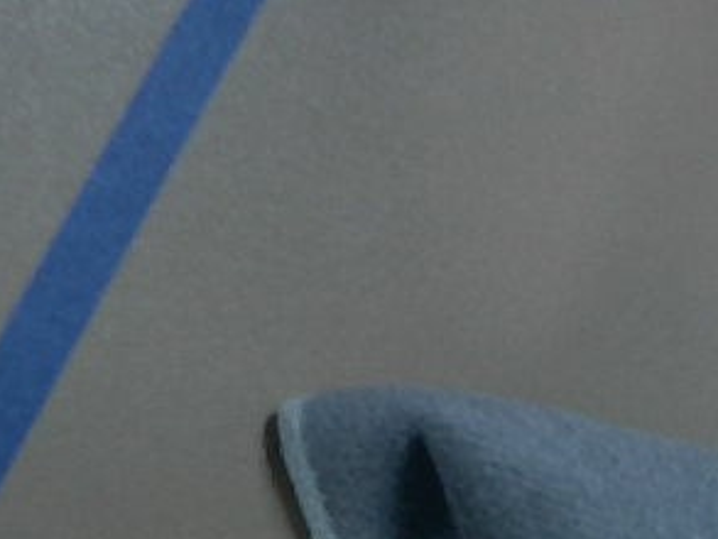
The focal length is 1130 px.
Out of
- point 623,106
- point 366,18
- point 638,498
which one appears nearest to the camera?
point 638,498

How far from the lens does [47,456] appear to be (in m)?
0.166

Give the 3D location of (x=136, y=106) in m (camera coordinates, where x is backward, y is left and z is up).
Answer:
(-0.174, 0.034, 0.025)

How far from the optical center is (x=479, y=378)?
0.648ft

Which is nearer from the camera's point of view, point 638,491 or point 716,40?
point 638,491

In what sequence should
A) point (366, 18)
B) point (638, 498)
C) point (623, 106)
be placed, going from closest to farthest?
point (638, 498), point (366, 18), point (623, 106)

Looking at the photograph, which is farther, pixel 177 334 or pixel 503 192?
pixel 503 192

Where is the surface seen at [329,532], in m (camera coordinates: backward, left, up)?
(-0.181, 0.005, -0.042)

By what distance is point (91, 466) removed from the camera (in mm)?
169

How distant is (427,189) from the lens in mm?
195

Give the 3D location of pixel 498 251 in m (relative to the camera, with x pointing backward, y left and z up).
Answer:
(-0.201, -0.025, 0.003)

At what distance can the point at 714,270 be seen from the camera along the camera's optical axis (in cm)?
22.2

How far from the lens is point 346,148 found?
189 mm

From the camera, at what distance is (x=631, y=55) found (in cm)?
21.5

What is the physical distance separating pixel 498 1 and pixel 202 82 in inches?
2.29

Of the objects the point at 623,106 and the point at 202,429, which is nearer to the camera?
the point at 202,429

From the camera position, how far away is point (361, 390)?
18.5 centimetres

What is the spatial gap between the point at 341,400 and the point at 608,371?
57 mm

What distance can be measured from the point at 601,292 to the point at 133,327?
8.8 cm

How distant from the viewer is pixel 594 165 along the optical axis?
0.691 feet

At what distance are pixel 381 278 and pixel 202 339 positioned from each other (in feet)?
0.107

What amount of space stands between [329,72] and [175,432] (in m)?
0.064

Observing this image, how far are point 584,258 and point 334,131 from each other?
54 millimetres
